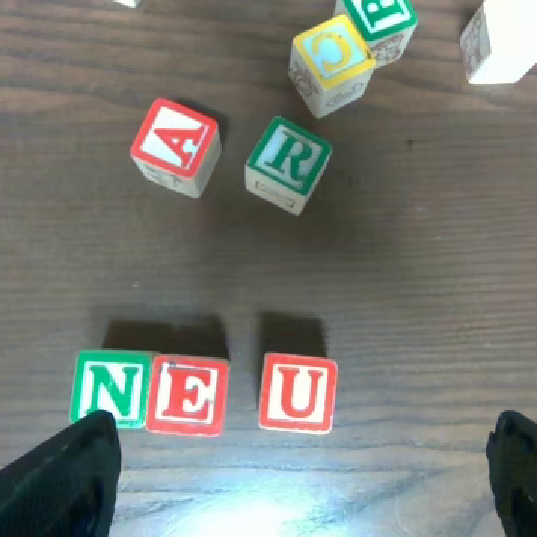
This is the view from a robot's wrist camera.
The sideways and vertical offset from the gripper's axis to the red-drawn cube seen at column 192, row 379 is 4.3 cm left and 5.6 cm down.
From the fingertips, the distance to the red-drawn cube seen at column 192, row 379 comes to 11.3 cm.
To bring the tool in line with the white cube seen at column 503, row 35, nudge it right.
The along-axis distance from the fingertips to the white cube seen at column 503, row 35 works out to 18.8 cm.
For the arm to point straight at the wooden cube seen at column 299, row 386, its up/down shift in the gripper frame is 6.1 cm down.
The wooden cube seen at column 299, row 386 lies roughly 10.8 cm from the fingertips.
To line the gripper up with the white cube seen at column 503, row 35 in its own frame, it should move 9.8 cm right and 7.0 cm up.
